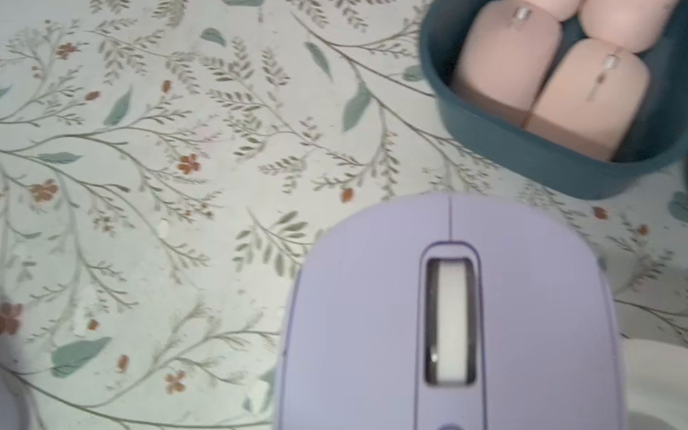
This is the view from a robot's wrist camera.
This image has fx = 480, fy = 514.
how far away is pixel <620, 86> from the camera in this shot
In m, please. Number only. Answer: 0.295
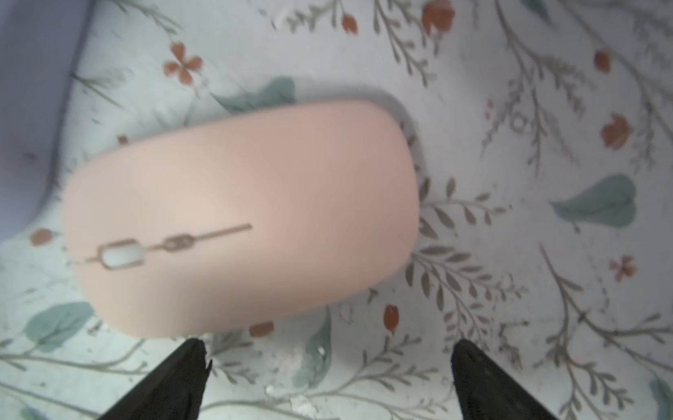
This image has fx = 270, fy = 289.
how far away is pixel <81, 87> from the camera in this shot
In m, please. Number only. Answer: 0.088
